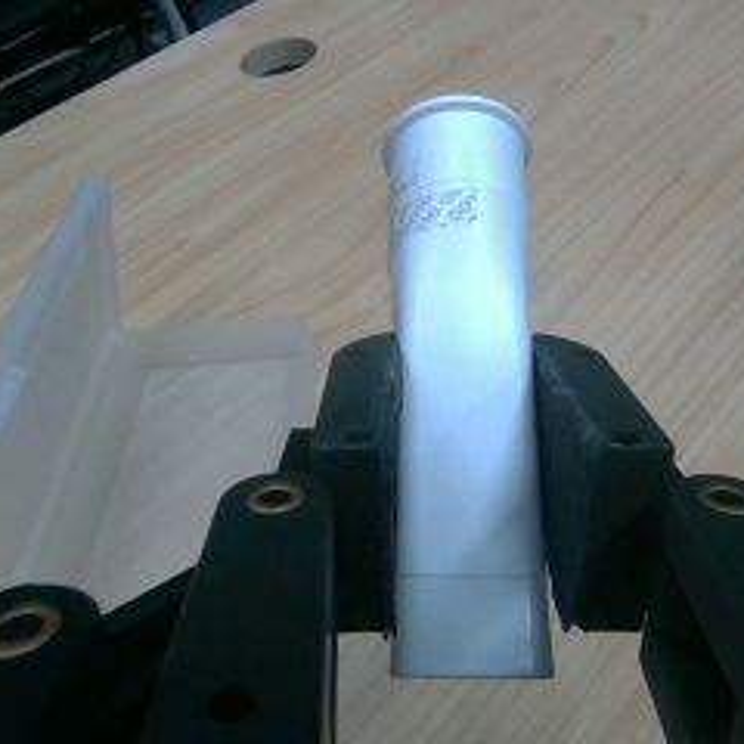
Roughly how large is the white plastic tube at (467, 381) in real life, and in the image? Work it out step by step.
True span ≈ 8.5 cm
Edges: (464, 97), (471, 673)
Apparent span = sqrt((471 - 464)^2 + (673 - 97)^2) = 576 px
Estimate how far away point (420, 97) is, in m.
0.363
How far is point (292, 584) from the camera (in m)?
0.060
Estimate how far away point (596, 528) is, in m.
0.076
